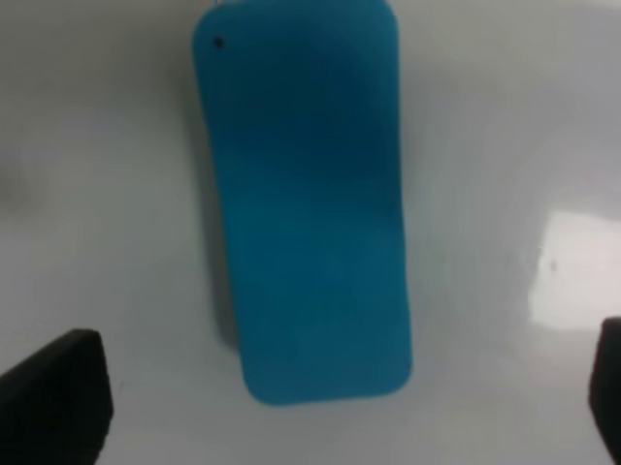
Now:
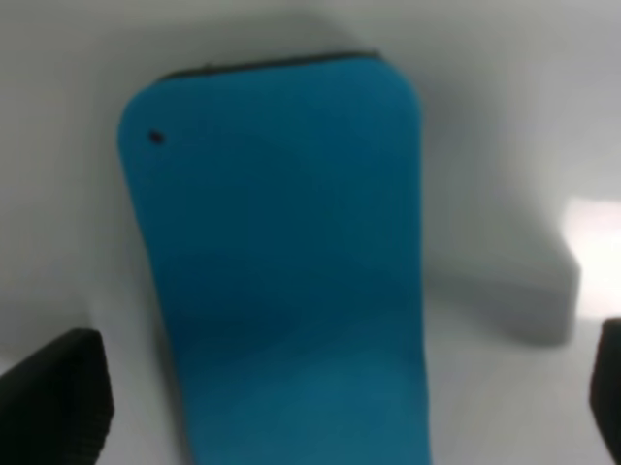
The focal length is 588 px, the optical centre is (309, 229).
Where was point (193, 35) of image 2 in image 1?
out of view
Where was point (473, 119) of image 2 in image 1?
[419, 54]
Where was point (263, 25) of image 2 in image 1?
out of view
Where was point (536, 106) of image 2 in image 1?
[460, 45]
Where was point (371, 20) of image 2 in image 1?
out of view
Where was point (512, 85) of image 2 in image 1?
[444, 31]
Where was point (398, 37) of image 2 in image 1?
out of view
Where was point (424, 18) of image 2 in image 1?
out of view
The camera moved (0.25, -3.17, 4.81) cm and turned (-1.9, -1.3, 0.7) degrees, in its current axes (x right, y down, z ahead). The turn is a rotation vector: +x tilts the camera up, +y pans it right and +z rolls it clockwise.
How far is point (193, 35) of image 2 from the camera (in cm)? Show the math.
Match in image 1: out of view, so can't triangulate
Depth ≈ 10.1 cm
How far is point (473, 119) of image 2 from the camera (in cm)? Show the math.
Match in image 1: (419, 54)
Lens distortion: small
Without the rotation = (419, 54) rotated by (1.9, 1.3, -0.7) degrees = (432, 30)
Parallax in y = 30 - 119 = -89 px
Pixels from centre = 30 - 229 = -199 px
Depth = (focal length · move down - pixels from centre · move ahead) / parallax = (588 · (-3.17) - (-199) · 4.81) / (-89) = (-1863.96 - (-957.19)) / (-89) = -906.77 / (-89) = 10.2 cm
